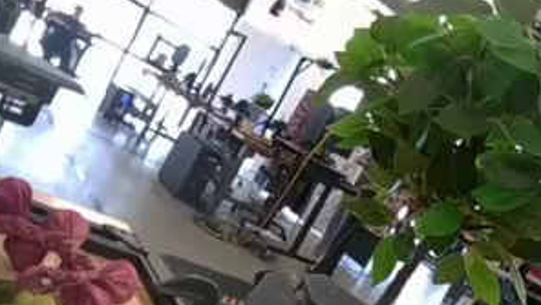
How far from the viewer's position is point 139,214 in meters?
4.262

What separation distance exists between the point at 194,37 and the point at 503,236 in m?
5.280

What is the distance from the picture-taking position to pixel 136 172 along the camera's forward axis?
528.6cm

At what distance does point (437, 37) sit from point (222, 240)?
181.81 inches

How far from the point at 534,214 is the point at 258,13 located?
17.493 feet

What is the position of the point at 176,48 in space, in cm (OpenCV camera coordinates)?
(-86.4, -93.9, 545.7)

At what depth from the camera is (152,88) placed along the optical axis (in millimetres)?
5456

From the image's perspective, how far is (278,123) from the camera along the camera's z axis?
18.023 ft

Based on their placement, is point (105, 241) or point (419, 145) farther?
point (105, 241)

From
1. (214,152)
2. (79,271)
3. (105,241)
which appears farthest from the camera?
(214,152)

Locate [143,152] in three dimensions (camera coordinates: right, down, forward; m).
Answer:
(-1.202, 0.006, 5.568)

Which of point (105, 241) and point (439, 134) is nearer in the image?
point (439, 134)

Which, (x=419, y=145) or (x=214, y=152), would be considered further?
(x=214, y=152)

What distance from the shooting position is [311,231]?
5.269 m

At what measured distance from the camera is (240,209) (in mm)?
5395

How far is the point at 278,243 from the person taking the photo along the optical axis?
5.229m

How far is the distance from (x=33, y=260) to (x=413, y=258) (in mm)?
444

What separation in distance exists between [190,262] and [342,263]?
1.606 m

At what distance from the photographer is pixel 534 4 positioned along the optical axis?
1.049ft

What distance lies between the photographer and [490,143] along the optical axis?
1.016ft

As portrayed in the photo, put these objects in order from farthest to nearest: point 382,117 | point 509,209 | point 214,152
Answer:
1. point 214,152
2. point 382,117
3. point 509,209

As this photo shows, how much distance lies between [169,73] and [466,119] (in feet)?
17.382

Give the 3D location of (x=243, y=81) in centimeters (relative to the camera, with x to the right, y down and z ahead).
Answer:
(-25.1, -64.4, 550.8)
